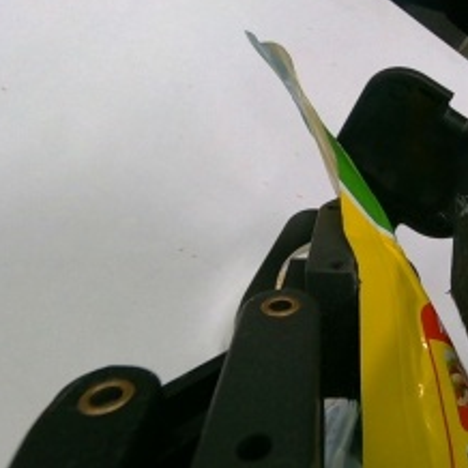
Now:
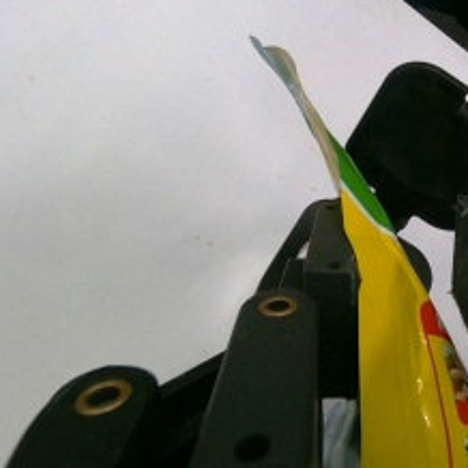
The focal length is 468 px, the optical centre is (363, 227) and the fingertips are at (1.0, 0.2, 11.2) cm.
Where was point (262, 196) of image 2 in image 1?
[247, 205]
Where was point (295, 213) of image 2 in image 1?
[280, 221]
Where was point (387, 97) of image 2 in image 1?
[369, 104]
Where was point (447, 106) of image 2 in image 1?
[431, 112]
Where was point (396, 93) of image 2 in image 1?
[377, 99]
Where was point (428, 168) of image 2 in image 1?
[413, 176]
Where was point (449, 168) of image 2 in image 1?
[435, 174]
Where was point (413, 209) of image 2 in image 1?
[399, 217]
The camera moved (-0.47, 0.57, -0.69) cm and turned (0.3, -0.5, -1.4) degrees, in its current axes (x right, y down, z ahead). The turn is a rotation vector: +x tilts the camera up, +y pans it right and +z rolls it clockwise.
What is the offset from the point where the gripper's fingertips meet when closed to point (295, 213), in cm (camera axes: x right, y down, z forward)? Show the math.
Same point in image 1: (280, 221)
Lens distortion: small, but the point shifts too little to triangulate reliably
Depth ≈ 31.5 cm
Right of the camera = (x − centre x) × depth / focal length = (295 − 363) × 31.5 / 468 = -4.6 cm
Down from the camera = (y − centre y) × depth / focal length = (213 − 227) × 31.5 / 468 = -0.9 cm
From the fingertips = (right, down, depth) − fingertips = (-4.6, -0.9, 31.5) − (1.0, 0.2, 11.2) = (-5.6, -1.1, 20.3) cm
Between the fingers? no
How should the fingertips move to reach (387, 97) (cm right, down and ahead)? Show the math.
Same point in image 1: (369, 104)
Lens distortion: small
Without the rotation = (369, 104) rotated by (-0.3, 0.5, 1.4) degrees = (376, 107)
Parallax in x = 376 − 387 = -11 px
Pixels from centre = 376 − 363 = 13 px
Depth = (focal length × move right − pixels from centre × move ahead) / parallax = (468 × (-0.47) − 13 × (-0.69)) / (-11) = (-219.96 − (-8.97)) / (-11) = -210.99 / (-11) = 19.2 cm
Right of the camera = (x − centre x) × depth / focal length = (387 − 363) × 19.2 / 468 = 1.0 cm
Down from the camera = (y − centre y) × depth / focal length = (97 − 227) × 19.2 / 468 = -5.3 cm
From the fingertips = (right, down, depth) − fingertips = (1.0, -5.3, 19.2) − (1.0, 0.2, 11.2) = (0.0, -5.5, 8.0) cm
Between the fingers? no
